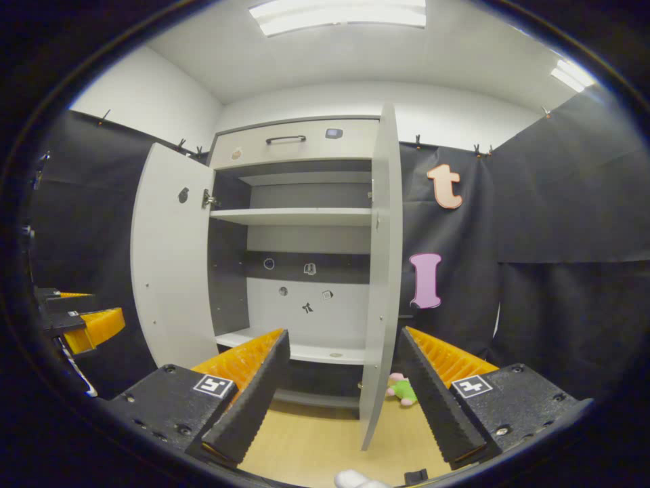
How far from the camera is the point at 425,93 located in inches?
47.29

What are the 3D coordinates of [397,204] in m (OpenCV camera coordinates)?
(0.085, -0.054, 0.245)

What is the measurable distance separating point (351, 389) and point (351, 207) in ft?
2.518

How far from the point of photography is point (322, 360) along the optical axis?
1.789 ft

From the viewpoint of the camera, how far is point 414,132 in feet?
3.655

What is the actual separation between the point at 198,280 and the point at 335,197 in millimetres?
574

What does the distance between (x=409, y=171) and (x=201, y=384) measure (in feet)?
3.990

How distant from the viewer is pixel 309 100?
1396mm

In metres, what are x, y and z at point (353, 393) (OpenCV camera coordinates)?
(0.088, 0.612, 0.605)

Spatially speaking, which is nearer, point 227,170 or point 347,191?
point 227,170

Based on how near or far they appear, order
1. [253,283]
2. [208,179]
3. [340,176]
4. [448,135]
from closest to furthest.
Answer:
[208,179] < [340,176] < [253,283] < [448,135]

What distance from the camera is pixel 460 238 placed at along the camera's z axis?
946 millimetres

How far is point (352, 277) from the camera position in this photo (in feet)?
2.650

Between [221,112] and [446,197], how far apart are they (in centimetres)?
210.4

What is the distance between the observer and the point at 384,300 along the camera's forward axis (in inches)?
10.13

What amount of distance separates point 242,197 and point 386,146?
0.650 metres

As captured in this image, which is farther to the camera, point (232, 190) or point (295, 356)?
point (232, 190)

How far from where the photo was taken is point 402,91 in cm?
122.8

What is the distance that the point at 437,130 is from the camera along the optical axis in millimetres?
1099

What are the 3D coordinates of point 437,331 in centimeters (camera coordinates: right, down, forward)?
(56.2, 50.7, 91.1)

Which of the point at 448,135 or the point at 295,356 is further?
the point at 448,135

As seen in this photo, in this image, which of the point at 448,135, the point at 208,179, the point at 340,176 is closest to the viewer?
the point at 208,179

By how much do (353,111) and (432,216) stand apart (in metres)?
1.060
